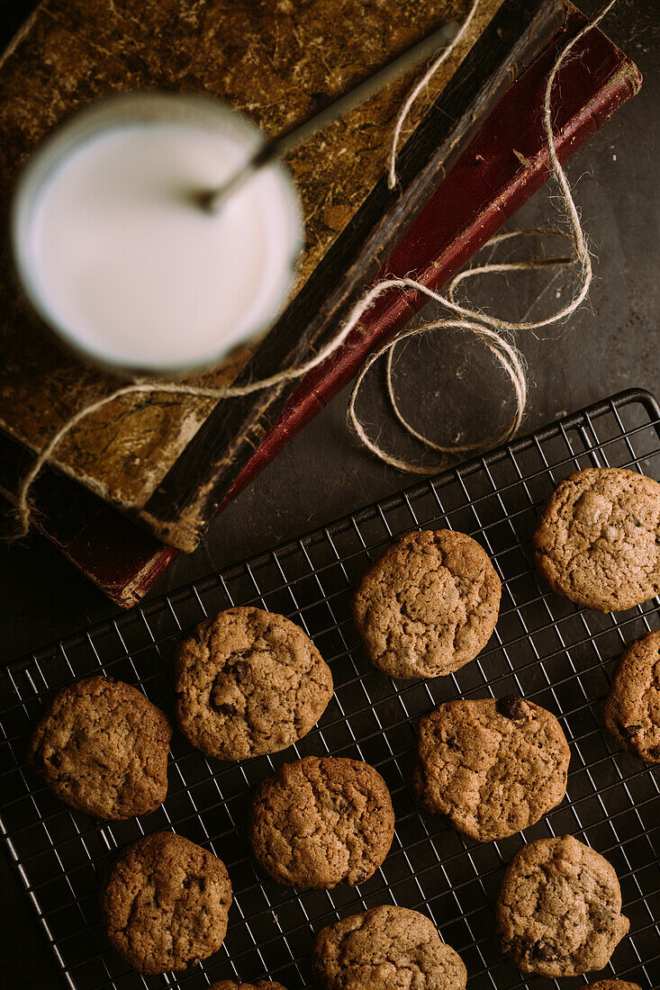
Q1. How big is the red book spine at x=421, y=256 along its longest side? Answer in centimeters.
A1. 29.7 cm

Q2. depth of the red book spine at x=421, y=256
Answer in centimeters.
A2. 43.0 cm

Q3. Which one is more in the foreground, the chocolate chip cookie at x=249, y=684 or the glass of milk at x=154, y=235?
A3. the glass of milk

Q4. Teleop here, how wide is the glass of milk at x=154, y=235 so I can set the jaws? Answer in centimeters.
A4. 7.4 cm

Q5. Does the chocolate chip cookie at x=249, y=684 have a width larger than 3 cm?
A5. yes

